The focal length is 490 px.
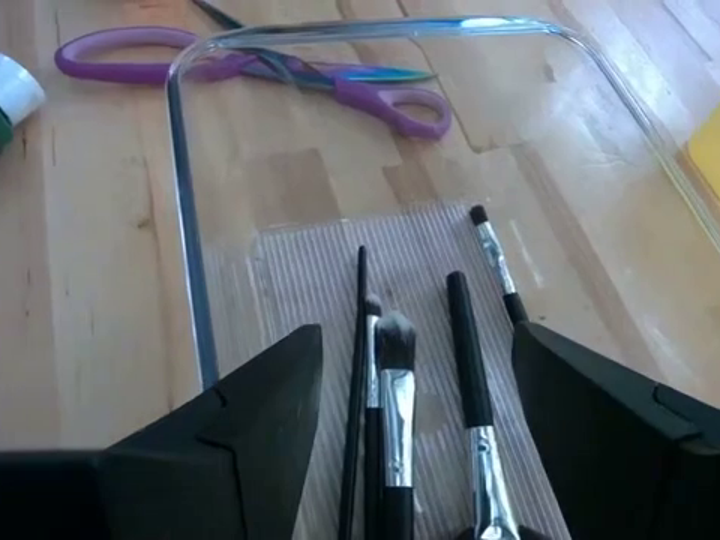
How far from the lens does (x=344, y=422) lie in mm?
206

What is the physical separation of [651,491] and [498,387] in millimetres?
158

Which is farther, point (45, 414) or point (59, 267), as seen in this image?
point (59, 267)

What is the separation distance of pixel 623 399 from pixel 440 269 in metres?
0.17

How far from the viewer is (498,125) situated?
297 mm

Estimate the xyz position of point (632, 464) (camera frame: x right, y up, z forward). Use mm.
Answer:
(40, -28, 69)

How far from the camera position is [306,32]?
1.016ft

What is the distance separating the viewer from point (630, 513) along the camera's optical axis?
0.07m

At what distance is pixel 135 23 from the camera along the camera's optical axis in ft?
0.96

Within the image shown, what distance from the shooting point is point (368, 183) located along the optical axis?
264mm

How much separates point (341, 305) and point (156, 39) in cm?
19.2

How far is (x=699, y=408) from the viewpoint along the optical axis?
6.8 cm

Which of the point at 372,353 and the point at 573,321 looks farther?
the point at 573,321

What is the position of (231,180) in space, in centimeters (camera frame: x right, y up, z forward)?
(-6.5, 4.5, 25.3)

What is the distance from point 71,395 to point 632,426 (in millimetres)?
203

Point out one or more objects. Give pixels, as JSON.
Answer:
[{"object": "clear tray", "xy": [611, 165]}]

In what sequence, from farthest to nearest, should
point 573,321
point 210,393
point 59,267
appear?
1. point 573,321
2. point 59,267
3. point 210,393

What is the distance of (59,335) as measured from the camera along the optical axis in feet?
0.68
